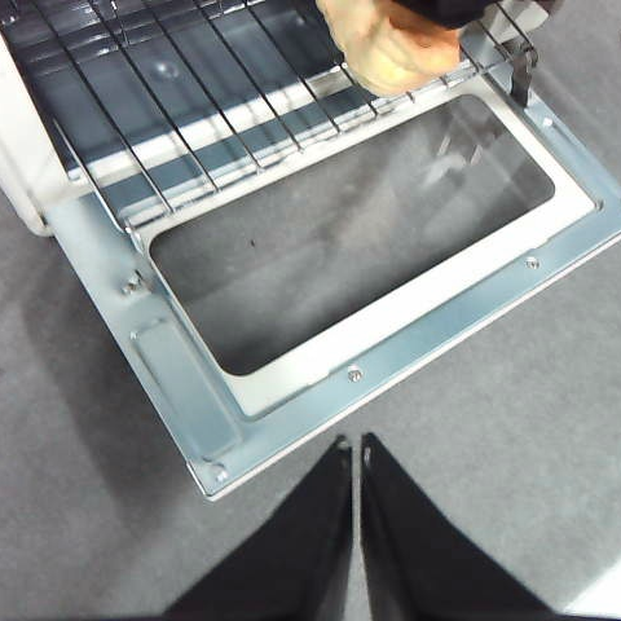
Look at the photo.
(1) left or right of the gripper, the bread at pixel (387, 45)? Tell me briefly.
Solution: Right!
(2) remaining fingertip advance to the bread at pixel (387, 45)? Tell me briefly.
Solution: Approx. 19.9 cm.
(3) Tell me the up/down offset of the bread at pixel (387, 45) relative to the end effector's line of sight in the wrist image. Tell me briefly.
Solution: Around 9.2 cm up, I think.
